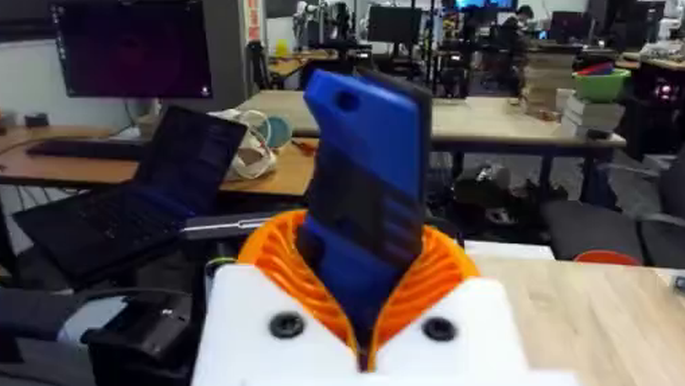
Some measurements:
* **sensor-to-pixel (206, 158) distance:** 0.95 m
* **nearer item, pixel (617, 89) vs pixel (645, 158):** pixel (617, 89)
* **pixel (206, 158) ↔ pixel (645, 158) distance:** 3.77 m
